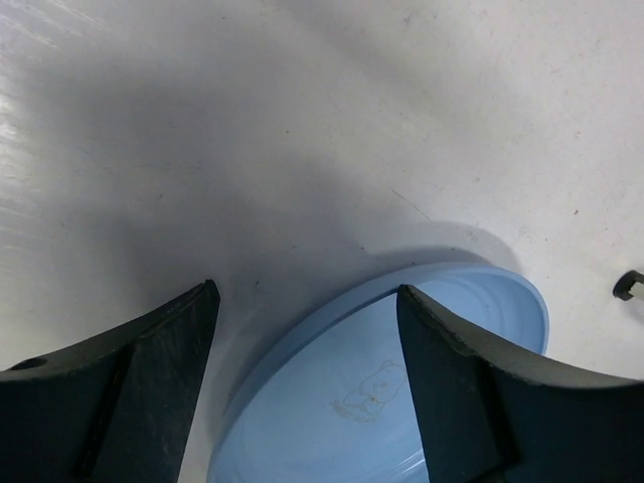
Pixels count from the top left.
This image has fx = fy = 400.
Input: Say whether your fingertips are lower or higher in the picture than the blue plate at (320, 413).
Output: higher
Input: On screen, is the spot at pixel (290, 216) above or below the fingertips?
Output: above
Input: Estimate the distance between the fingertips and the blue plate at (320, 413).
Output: 9.7 centimetres
